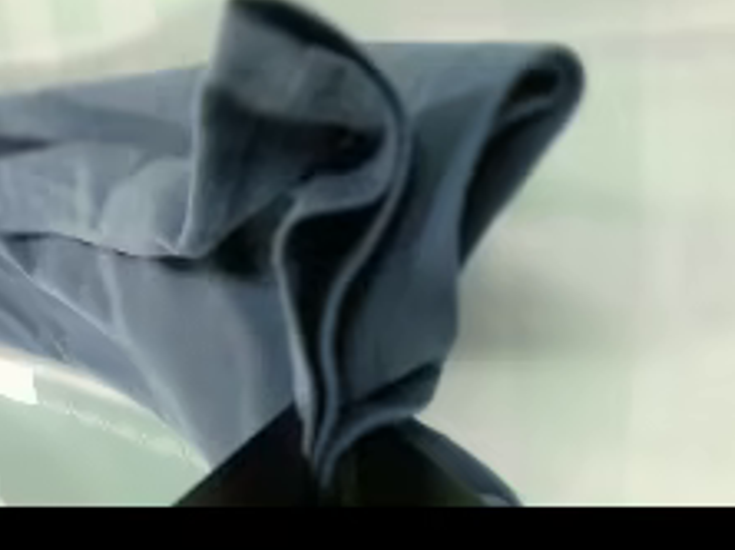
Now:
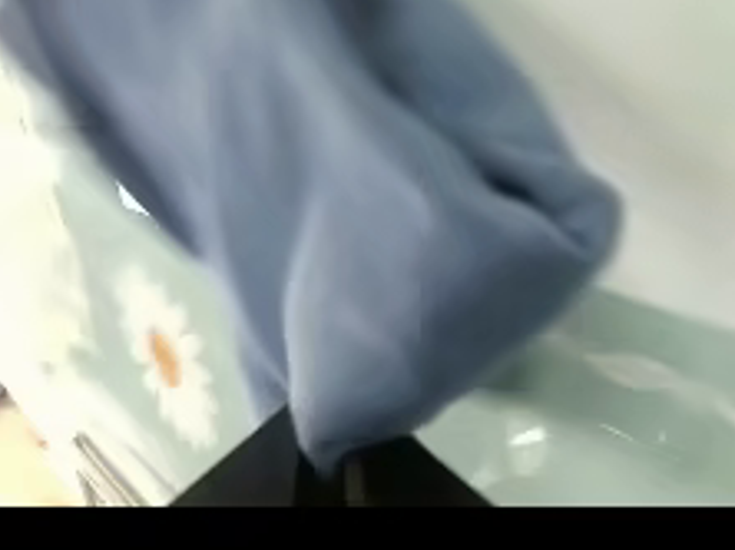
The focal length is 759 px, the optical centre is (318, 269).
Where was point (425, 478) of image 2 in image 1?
on the gripper
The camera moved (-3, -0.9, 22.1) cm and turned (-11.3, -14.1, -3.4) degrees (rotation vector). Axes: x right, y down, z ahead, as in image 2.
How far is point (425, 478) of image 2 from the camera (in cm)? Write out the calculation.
In image 1: it moves with the camera, so can't triangulate
Depth: about 14.1 cm
